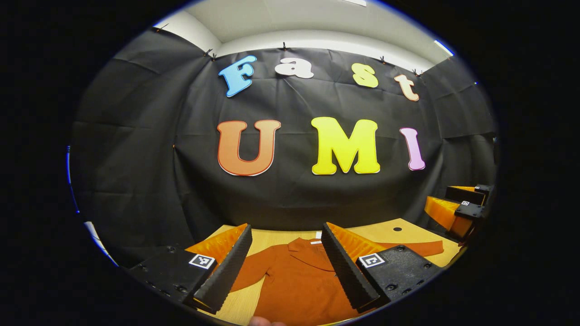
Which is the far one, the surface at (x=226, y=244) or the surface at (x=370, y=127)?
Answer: The surface at (x=370, y=127)
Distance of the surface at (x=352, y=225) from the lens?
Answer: ~680 millimetres
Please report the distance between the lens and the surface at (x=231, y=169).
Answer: ~678 millimetres
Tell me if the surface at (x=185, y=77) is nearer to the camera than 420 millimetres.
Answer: No
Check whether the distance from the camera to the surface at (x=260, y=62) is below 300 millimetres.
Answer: No
